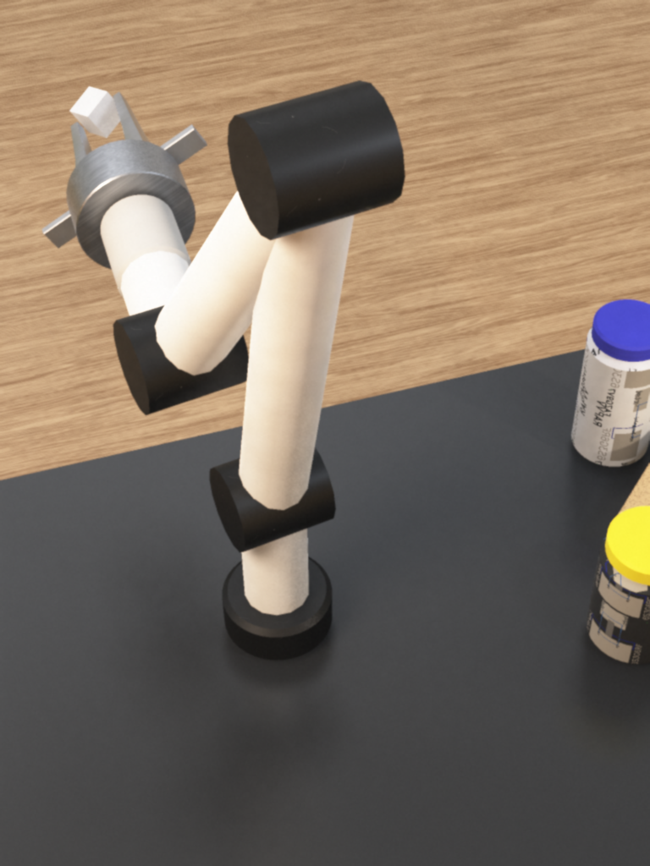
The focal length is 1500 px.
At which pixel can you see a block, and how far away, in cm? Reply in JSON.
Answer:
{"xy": [96, 112], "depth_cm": 105.8}

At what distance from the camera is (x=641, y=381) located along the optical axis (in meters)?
1.092

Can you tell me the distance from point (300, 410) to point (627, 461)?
0.401 metres

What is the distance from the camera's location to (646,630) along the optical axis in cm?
100.4

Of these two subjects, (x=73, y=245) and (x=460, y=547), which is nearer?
(x=460, y=547)

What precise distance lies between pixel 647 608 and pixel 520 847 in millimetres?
176

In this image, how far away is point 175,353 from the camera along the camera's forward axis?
84.7 cm

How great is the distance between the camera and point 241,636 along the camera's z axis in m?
1.033

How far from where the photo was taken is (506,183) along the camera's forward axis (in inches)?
101.03

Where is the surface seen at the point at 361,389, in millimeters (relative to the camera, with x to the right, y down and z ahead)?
(55, -65, 2227)

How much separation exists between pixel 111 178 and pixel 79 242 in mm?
51

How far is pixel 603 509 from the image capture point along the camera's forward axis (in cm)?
113.6

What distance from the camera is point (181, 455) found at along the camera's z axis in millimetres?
1178

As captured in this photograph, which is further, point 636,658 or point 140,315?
point 636,658

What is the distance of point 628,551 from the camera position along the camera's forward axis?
3.200ft

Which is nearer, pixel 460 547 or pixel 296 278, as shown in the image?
pixel 296 278

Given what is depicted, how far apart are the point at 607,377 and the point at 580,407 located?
0.174 feet

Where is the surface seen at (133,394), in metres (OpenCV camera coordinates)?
(-0.115, -0.023, 0.898)
